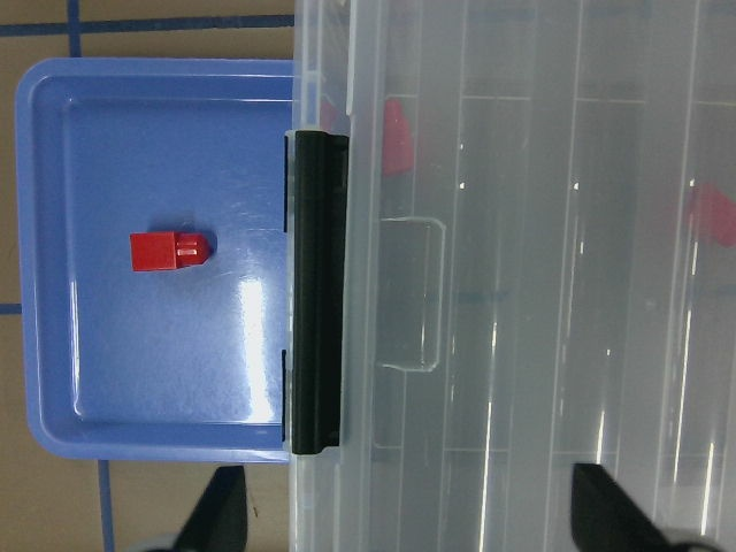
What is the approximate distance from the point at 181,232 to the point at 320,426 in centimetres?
24.6

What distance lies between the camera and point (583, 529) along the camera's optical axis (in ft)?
0.451

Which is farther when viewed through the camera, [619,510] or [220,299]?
[220,299]

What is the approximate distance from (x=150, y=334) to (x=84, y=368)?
68mm

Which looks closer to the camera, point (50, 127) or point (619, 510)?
point (619, 510)

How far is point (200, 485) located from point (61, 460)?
0.423 ft

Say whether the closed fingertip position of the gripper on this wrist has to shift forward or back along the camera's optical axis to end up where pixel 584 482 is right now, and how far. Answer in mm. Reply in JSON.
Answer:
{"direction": "back", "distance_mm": 24}

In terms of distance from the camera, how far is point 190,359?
1.546ft

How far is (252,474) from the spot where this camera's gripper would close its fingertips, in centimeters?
36.3

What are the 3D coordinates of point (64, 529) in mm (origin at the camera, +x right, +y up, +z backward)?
(-284, -234, -488)

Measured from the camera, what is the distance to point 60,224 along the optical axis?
0.459 metres

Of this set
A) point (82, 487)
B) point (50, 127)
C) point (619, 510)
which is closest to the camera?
point (619, 510)

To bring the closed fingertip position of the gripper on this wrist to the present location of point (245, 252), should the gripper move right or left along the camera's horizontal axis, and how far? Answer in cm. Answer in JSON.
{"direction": "left", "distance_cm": 12.3}

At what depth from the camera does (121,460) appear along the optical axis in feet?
1.573

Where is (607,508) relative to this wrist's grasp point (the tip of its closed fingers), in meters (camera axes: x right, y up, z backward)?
(0.043, 0.004, 0.038)

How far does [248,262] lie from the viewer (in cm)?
46.5

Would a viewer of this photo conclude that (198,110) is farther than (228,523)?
Yes

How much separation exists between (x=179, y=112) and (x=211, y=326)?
18.6cm

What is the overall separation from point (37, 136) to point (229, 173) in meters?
0.158

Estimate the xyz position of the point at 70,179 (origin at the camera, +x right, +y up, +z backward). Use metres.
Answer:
(-0.262, 0.083, -0.461)

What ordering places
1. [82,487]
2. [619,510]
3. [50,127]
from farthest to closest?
[82,487], [50,127], [619,510]

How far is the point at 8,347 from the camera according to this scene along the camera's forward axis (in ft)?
1.558

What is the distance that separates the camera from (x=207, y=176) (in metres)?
0.460

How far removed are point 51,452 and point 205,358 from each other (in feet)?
0.495

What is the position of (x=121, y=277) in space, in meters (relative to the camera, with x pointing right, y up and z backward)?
(-0.221, -0.002, -0.467)

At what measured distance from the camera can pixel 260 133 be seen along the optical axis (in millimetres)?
457

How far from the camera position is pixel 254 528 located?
1.592 feet
